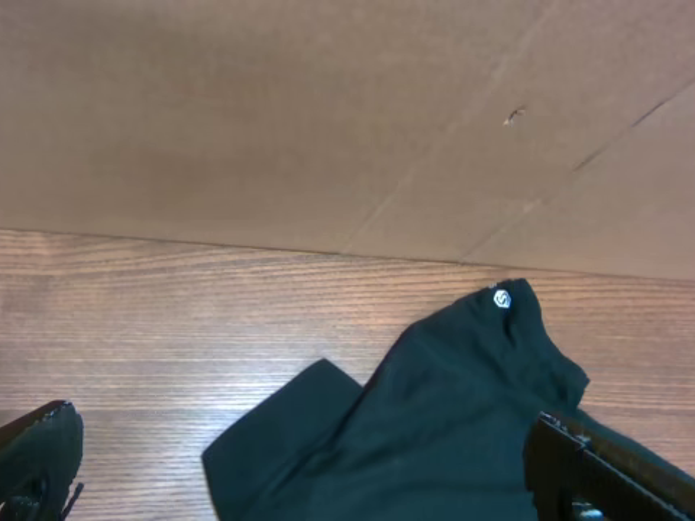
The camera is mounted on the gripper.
left or right of the gripper, the dark fabric seen at (400, 449)? Use a full sentence. To reach the dark fabric seen at (400, 449), the hand has to go right.
How much distance separates the camera from the dark fabric seen at (400, 449)? Use a full sentence. The camera sees the dark fabric seen at (400, 449) at a depth of 0.439 m.
